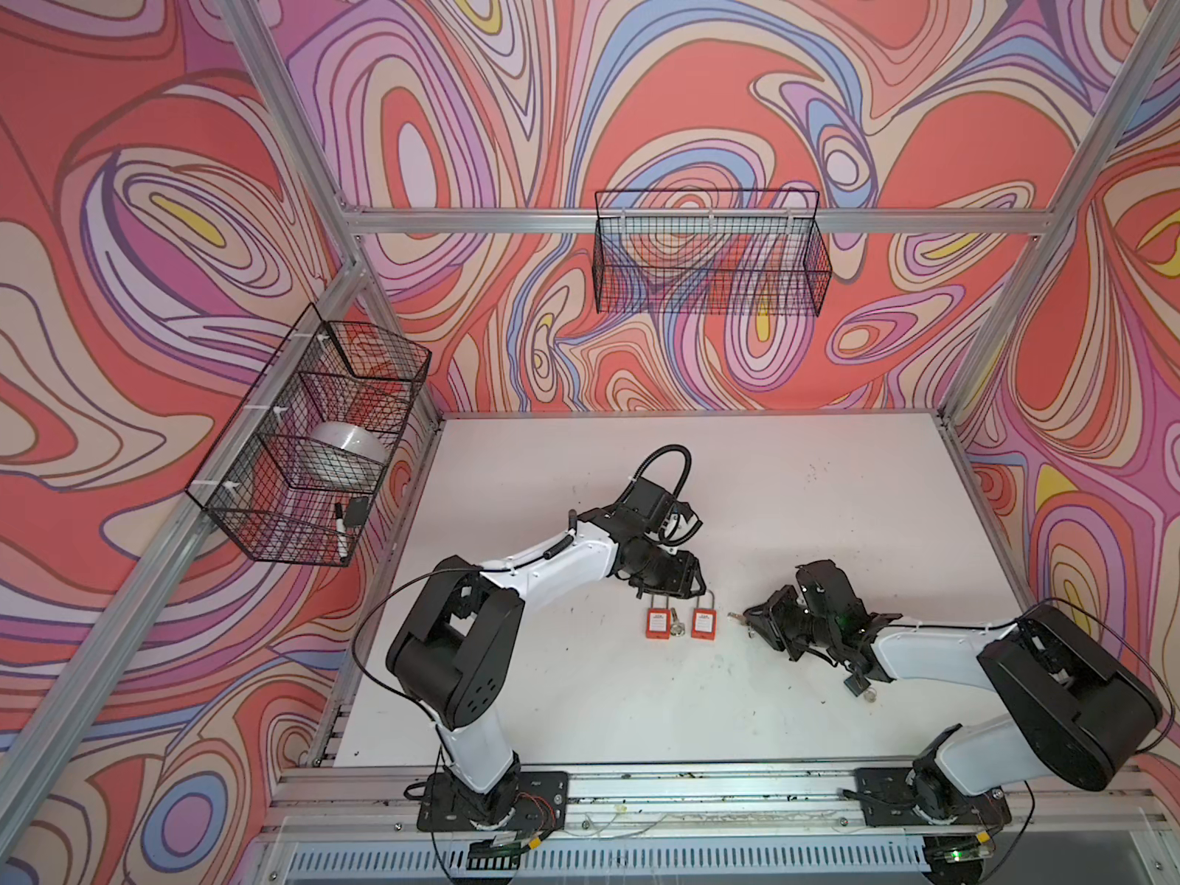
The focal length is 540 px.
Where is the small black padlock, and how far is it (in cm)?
(857, 684), 85.0 cm
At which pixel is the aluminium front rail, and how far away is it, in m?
(349, 803), 0.753 m
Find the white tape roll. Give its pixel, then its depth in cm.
(352, 457), 71.6 cm
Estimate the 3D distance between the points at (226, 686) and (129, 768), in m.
0.127
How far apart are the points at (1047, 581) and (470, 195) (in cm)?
120.9
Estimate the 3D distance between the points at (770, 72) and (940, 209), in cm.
38.0
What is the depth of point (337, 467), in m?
0.730
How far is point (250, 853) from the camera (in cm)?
70.3
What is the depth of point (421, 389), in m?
0.913
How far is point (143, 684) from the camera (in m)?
0.573
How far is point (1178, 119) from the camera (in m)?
0.725
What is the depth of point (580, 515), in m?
0.670
